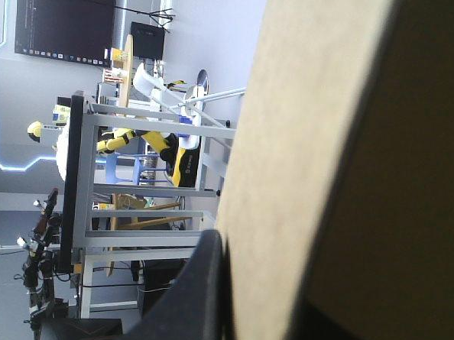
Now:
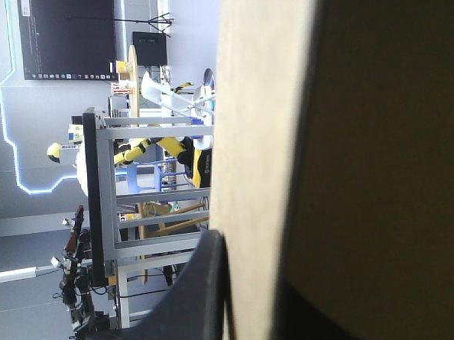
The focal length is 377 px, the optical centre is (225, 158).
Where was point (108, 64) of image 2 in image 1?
[102, 50]
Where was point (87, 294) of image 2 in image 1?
[50, 279]
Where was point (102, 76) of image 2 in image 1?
[95, 61]
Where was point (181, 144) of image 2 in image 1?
[165, 141]
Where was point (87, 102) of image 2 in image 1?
[75, 85]
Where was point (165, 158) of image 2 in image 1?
[147, 152]
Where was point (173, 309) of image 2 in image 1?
on the gripper
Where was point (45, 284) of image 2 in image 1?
[7, 264]
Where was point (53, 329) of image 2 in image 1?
[8, 311]
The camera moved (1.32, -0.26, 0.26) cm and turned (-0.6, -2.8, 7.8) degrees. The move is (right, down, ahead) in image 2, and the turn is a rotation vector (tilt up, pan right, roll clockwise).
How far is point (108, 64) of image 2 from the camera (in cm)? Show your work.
Same point in image 1: (102, 50)
Lens distortion: small
With the camera's turn undone = (102, 50) rotated by (0.6, 2.8, -7.8) degrees = (108, 64)
Disparity in x = 108 − 108 = 0 px, too small to triangulate
Estimated depth ≈ 591.5 cm
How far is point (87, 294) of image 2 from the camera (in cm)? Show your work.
Same point in image 1: (50, 279)
Lens distortion: small
With the camera's turn undone = (50, 279) rotated by (0.6, 2.8, -7.8) degrees = (90, 293)
Disparity in x = 90 − 87 = 3 px, too small to triangulate
Estimated depth ≈ 227.9 cm
